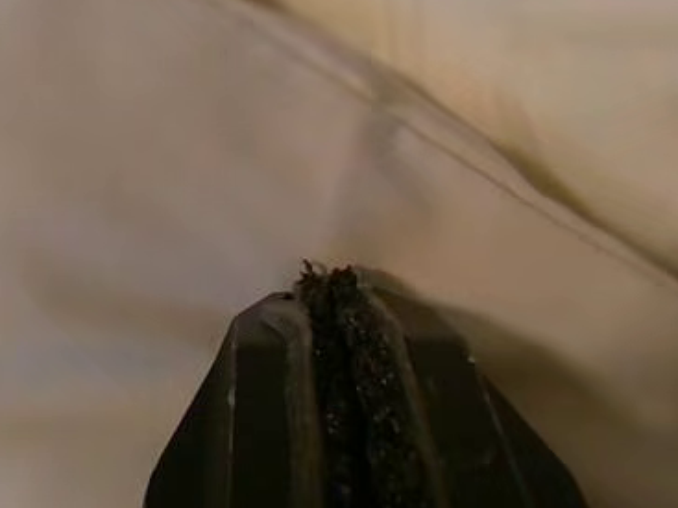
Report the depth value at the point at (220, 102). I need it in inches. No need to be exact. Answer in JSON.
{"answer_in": 5}
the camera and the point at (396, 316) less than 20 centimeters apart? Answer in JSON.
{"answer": true}
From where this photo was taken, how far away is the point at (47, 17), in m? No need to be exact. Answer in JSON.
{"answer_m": 0.13}
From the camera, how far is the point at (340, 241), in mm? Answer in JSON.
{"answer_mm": 105}
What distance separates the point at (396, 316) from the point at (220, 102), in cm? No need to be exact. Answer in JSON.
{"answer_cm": 5}
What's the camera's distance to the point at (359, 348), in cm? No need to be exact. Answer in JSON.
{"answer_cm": 8}
